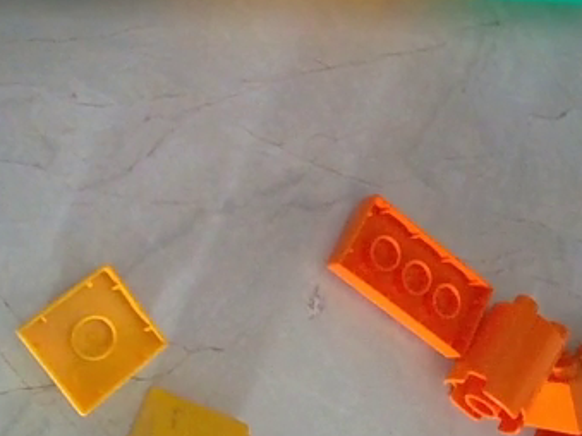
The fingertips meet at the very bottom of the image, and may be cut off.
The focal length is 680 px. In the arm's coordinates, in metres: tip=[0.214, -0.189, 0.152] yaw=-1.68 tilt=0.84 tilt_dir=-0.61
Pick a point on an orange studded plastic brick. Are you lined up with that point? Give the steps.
Orange studded plastic brick: pixel (91, 339)
Going straight down, the gripper lands at: (111, 377)
Offset right in the picture ≈ -0.007 m
Offset up in the picture ≈ 0.010 m
Picture right, in the arm's axes = (cos(yaw), sin(yaw)) = (cos(-1.68), sin(-1.68)) = (-0.109, -0.994)
Picture up, in the arm's axes = (-sin(yaw), cos(yaw)) = (0.994, -0.109)
Move = offset right · picture right + offset up · picture up = -0.007 · (-0.109, -0.994) + 0.010 · (0.994, -0.109) = (0.011, 0.006) m
Target = tip + move = (0.214, -0.189) + (0.011, 0.006) = (0.225, -0.183) m
Distance to move = √(0.011² + 0.006²) = 0.013 m
Lined up (within 0.02 m)? 0.013 < 0.02, so yes
